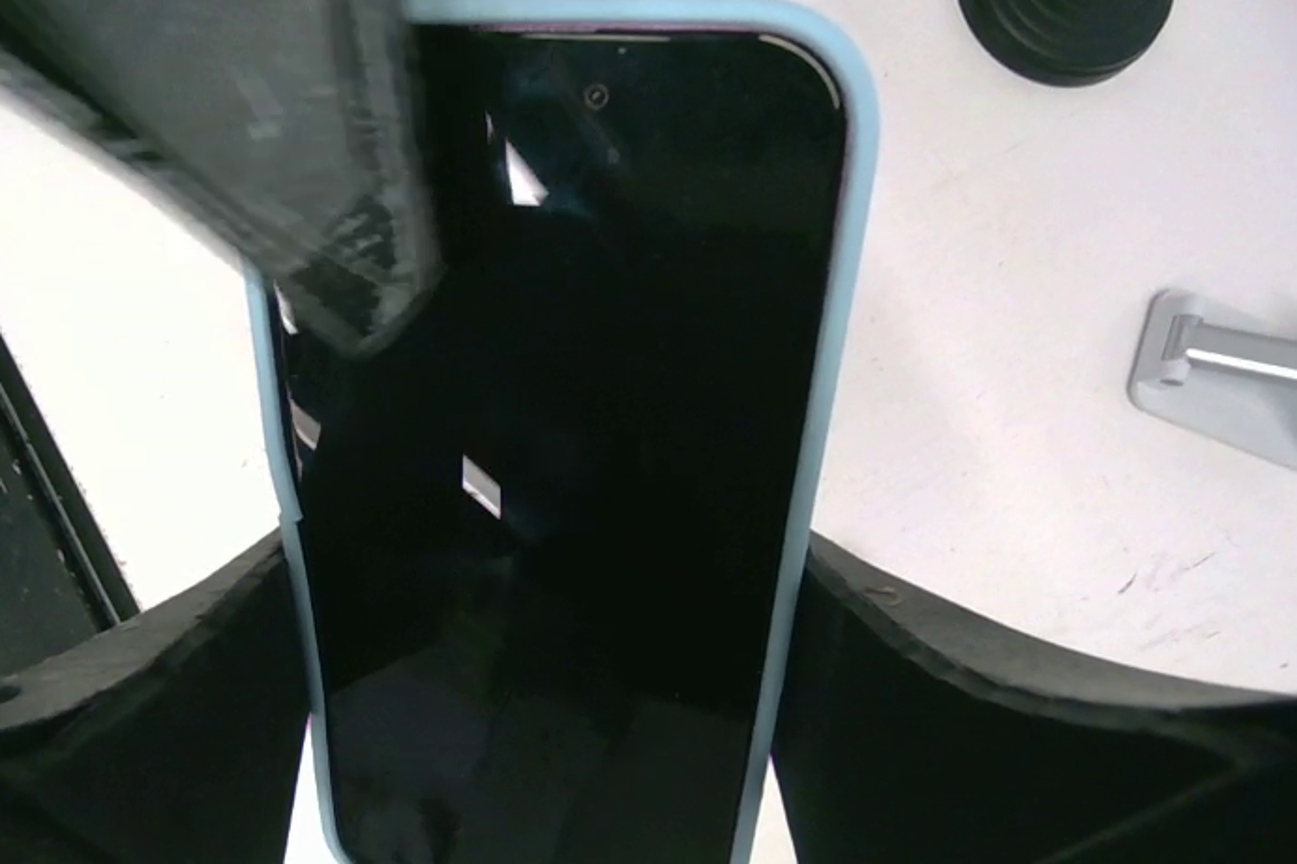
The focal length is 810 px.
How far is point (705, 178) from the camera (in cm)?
9.3
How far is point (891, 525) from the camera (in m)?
0.387
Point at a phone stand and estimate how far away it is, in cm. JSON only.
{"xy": [1063, 19], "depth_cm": 40.9}
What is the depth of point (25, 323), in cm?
37.0
